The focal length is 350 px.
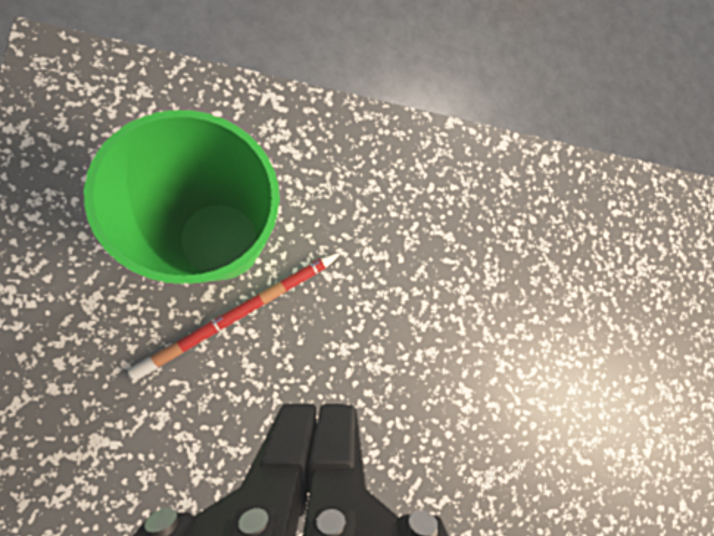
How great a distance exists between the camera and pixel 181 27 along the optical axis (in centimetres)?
112.2

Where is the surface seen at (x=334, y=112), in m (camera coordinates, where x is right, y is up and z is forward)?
(-0.016, 0.108, 0.247)

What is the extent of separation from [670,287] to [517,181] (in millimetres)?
160

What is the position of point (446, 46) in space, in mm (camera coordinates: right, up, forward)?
(338, 838, 1336)

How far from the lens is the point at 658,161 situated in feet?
4.903

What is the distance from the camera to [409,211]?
24.9cm

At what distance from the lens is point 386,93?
1.251 meters

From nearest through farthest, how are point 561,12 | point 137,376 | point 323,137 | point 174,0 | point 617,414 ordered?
point 137,376
point 323,137
point 617,414
point 174,0
point 561,12

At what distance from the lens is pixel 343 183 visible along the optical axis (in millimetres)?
241

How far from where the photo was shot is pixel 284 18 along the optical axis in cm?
120.5

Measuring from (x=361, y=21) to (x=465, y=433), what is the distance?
143.7 cm

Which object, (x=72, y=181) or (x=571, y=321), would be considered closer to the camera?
(x=72, y=181)

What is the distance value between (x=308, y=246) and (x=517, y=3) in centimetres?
175.3

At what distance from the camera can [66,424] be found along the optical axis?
188mm

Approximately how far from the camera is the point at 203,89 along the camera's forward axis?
0.229 metres

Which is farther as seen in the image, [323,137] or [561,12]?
[561,12]

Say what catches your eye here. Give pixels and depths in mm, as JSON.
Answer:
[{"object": "cup", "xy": [181, 198], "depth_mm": 191}, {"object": "pen", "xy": [228, 318], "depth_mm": 206}]

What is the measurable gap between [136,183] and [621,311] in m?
0.336
